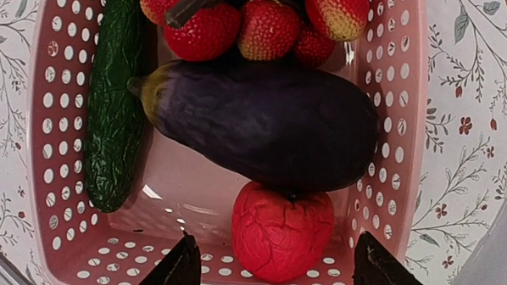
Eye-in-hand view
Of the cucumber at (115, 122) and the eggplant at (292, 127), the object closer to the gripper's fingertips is the eggplant.
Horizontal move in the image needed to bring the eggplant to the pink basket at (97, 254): left.
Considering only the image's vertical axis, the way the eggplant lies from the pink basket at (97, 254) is up.
